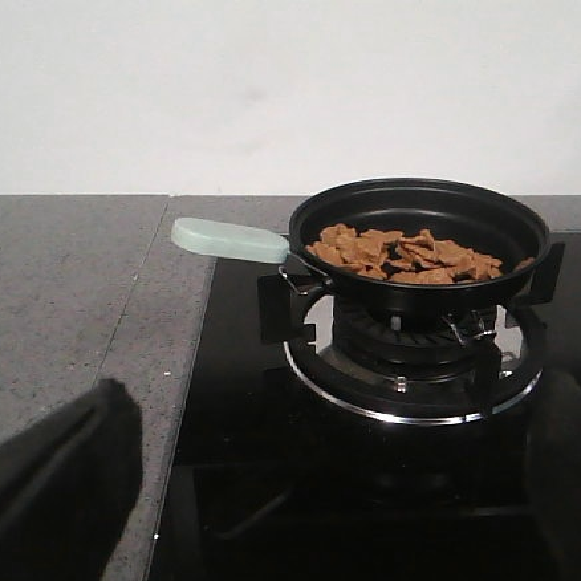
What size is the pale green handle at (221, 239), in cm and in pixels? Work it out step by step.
True span ≈ 6.2 cm
Edge pixels: (171, 231), (288, 250)
Apparent span = √((288 − 171)² + (250 − 231)²) = 119 px
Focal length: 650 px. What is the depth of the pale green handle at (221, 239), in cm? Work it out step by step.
Distance = focal length × true span / apparent span = 650 × 6.2 / 119 = 33.9 cm
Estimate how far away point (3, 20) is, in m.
0.57
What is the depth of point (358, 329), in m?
0.40
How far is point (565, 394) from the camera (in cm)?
9.9
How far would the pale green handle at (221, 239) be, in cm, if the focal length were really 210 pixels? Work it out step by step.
Distance = focal length × true span / apparent span = 210 × 6.2 / 119 = 10.9 cm
